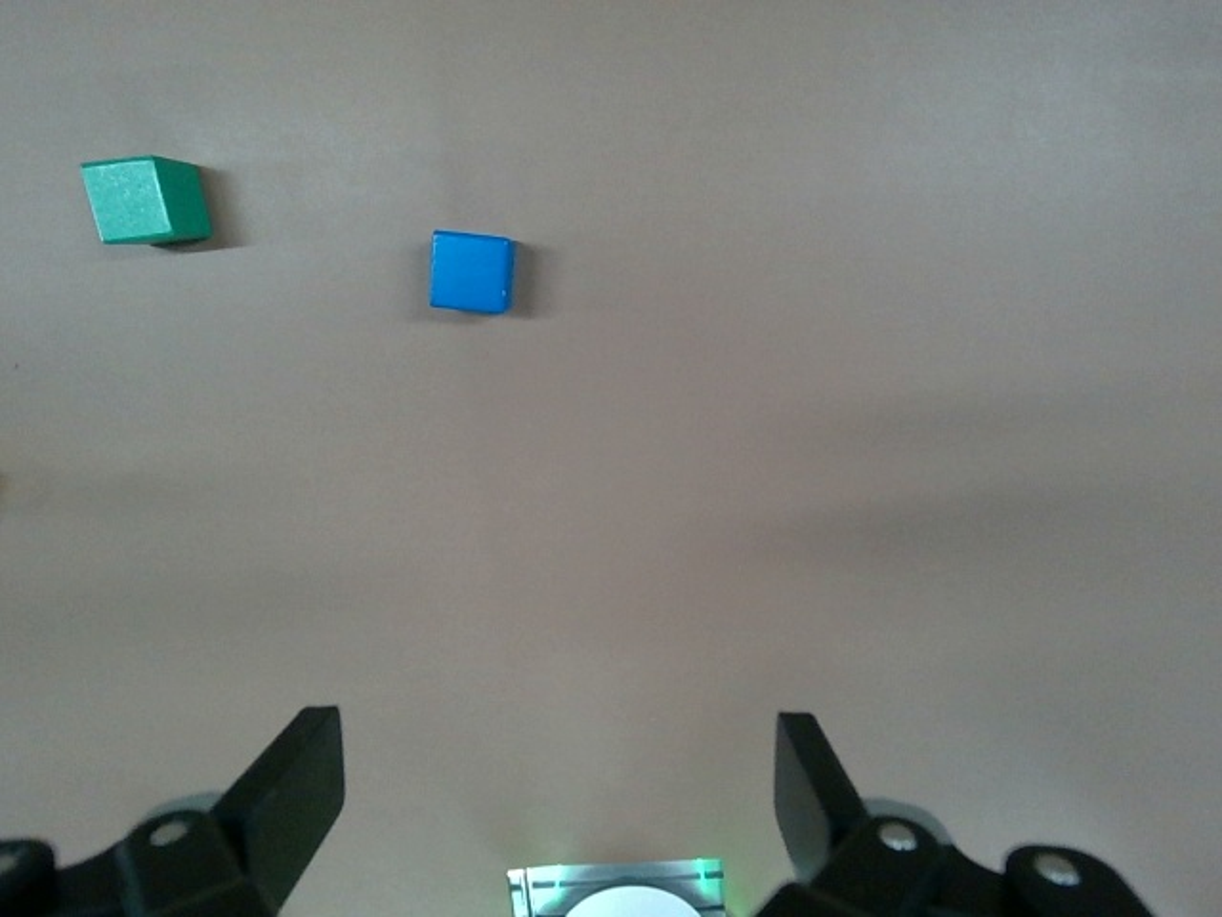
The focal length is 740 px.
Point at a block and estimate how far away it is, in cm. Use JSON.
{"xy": [146, 199], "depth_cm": 46.2}
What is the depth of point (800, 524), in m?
0.579
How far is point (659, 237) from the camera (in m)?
0.524
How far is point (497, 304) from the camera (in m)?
0.483
